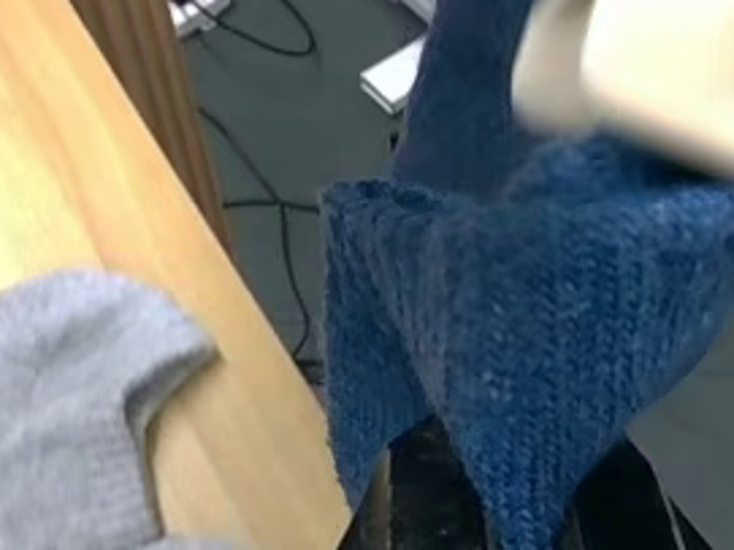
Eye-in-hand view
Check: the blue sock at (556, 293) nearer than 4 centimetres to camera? Nope.
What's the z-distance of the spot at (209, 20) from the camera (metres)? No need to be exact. 1.31 metres.
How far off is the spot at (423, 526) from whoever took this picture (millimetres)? 67 millimetres.
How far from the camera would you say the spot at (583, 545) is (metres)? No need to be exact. 0.07 metres.
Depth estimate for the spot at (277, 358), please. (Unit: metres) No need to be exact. 0.30 metres.
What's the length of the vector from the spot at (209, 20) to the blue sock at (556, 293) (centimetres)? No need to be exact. 129 centimetres.
